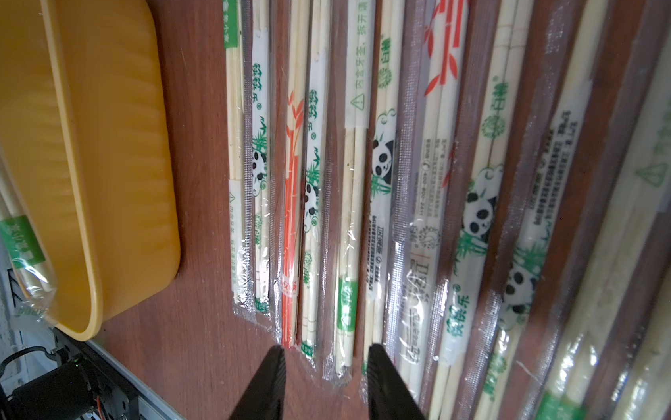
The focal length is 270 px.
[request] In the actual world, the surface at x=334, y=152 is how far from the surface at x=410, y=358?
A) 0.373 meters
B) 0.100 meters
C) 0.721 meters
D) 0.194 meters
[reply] B)
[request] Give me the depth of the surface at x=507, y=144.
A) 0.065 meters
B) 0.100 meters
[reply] B)
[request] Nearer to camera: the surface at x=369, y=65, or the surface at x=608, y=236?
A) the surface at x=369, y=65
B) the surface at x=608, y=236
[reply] B)
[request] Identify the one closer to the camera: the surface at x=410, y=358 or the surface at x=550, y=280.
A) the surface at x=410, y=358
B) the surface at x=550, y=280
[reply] B)
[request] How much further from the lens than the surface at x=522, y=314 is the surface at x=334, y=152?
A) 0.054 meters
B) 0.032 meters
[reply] B)
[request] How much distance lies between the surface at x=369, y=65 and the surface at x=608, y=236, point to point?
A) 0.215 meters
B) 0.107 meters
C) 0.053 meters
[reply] B)
